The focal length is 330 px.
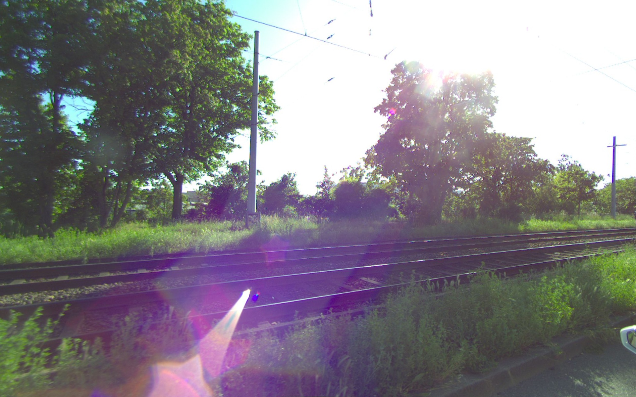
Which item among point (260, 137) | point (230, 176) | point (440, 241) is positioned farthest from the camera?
point (230, 176)

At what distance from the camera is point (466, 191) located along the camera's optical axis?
136ft

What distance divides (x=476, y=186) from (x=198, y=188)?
3339 centimetres

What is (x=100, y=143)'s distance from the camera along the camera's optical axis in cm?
1534

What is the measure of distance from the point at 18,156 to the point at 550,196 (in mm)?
56823

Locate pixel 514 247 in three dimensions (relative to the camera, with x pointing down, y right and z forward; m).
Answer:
(1.35, 5.86, 9.83)

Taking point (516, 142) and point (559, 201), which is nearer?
point (516, 142)

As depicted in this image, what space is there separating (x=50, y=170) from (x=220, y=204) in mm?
12333

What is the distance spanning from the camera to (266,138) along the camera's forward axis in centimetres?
2221

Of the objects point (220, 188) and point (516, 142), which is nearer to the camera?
point (220, 188)

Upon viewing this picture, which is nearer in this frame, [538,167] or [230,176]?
[230,176]

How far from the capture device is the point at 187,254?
8666mm

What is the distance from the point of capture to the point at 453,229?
14756mm

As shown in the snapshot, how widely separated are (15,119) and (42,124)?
212cm

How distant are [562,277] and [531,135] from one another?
1449 inches

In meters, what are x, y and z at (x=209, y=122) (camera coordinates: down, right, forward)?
(-5.07, -7.48, 22.04)

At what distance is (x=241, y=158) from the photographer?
1063 inches

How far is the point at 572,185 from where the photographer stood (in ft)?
121

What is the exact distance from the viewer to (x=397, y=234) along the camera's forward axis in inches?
507

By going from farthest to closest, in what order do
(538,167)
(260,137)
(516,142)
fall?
(538,167), (516,142), (260,137)

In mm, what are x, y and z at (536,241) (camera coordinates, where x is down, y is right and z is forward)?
(1386, 7649, 11569)

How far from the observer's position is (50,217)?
543 inches

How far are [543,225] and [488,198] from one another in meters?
22.3
